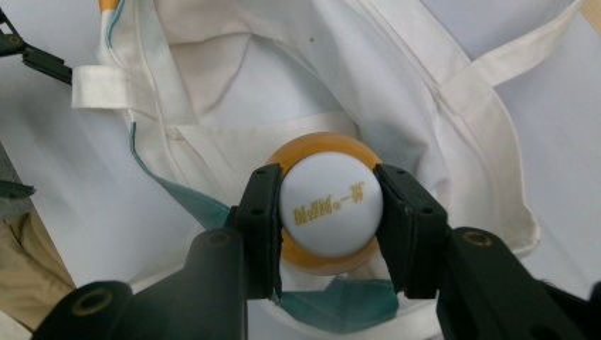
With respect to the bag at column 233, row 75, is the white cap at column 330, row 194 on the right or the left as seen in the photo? right
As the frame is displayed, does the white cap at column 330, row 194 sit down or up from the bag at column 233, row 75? down
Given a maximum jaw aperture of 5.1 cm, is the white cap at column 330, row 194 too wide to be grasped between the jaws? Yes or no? no
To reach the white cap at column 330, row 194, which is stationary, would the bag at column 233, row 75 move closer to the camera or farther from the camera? closer
